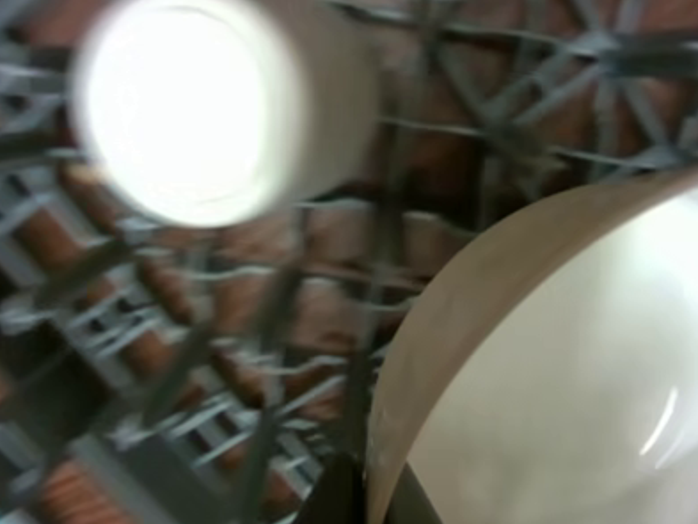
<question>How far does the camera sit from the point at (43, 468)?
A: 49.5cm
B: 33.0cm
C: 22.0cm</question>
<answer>C</answer>
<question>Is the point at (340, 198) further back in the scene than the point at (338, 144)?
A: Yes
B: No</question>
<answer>A</answer>
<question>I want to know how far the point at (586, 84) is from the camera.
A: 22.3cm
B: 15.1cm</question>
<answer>A</answer>
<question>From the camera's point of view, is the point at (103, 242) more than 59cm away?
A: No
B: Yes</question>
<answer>A</answer>
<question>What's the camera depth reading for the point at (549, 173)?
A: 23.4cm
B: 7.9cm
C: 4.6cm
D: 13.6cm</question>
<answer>A</answer>
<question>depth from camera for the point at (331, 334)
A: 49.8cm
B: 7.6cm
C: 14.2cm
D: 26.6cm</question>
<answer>D</answer>
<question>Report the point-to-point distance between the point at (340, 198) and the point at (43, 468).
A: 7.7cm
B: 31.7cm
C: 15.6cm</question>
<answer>C</answer>
